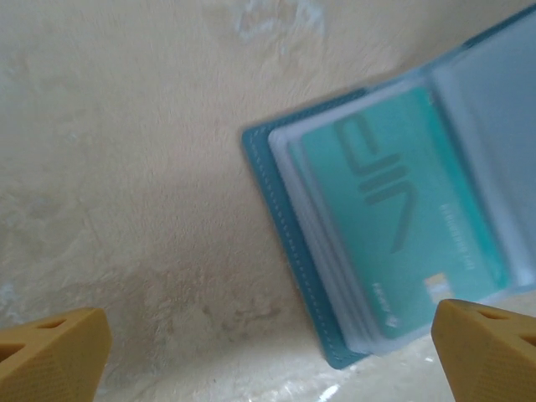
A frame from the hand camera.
[request] which way should the gripper go, right or left, to give the card holder at (387, 222) more room?
[reply] left
[request] How should the gripper move laterally to line up with the credit card at (402, 210): to the right or to the left?
[reply] right
[request] robot gripper, avoid the credit card at (402, 210): which vertical image direction?
[reply] down
